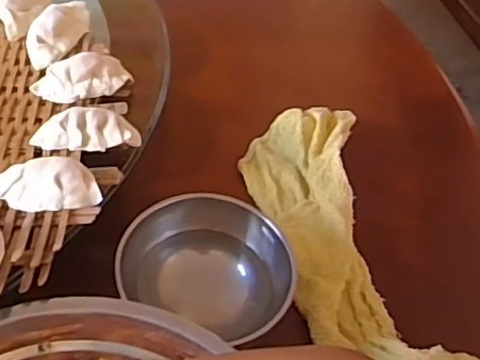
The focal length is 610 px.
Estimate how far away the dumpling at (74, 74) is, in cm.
49.0
